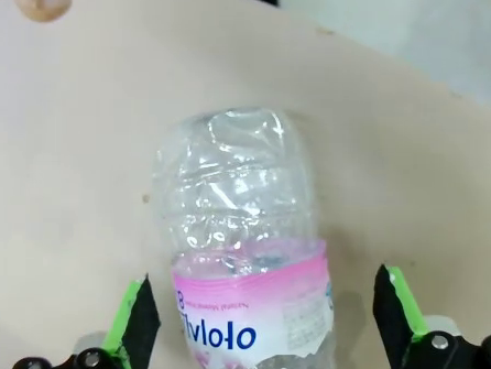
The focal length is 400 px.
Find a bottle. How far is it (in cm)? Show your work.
Location: (233, 188)
Opposite edges: (174, 285), (325, 254)
Size in pixels = √((325 - 174)² + (285 - 254)²) = 154 px
Real size ≈ 4.9 cm
Depth = focal length · real size / size in pixels = 400 · 4.9 / 154 = 12.7 cm
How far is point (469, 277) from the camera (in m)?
0.16
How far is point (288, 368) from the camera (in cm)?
11.2
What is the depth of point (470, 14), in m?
0.95
